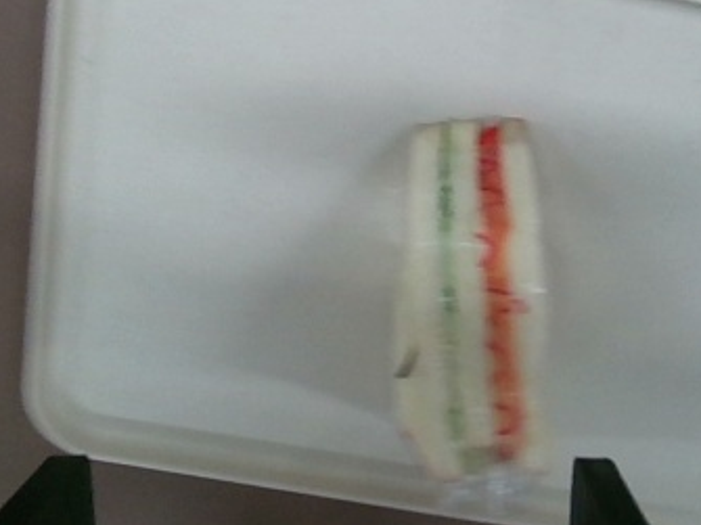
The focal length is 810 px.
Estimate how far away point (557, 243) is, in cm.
36.9
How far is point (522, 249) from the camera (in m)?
0.31
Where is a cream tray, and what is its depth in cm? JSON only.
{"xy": [208, 111], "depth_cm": 34.9}
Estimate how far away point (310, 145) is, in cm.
35.4
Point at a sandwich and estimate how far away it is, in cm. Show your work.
Position in the image: (473, 302)
Opposite edges: (469, 122), (469, 484)
Size in the image = 484 − 122 = 362 px
Physical size ≈ 14.7 cm
Distance from the camera = focal length × physical size ÷ size in the image = 810 × 14.7 ÷ 362 = 32.9 cm
